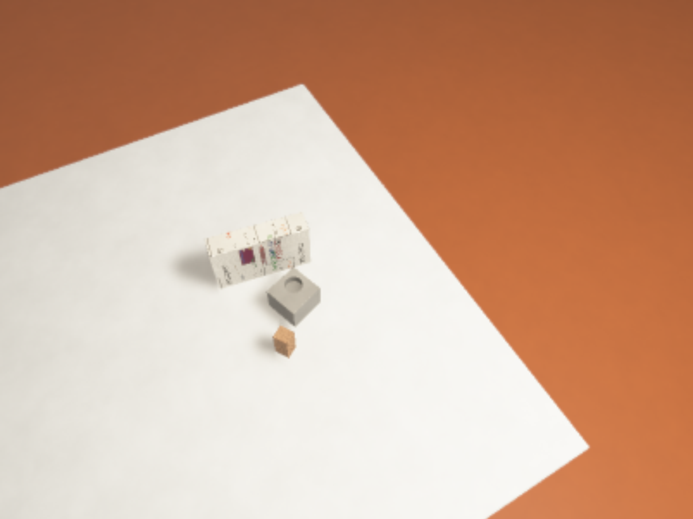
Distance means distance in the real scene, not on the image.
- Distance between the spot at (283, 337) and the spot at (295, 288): 0.097 metres
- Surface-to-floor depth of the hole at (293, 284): 0.014 metres
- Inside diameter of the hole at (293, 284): 0.030 metres
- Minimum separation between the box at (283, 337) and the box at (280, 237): 0.122 metres
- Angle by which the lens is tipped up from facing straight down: 32 deg
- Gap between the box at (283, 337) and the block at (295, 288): 0.028 metres
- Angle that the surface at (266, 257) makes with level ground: 90 deg
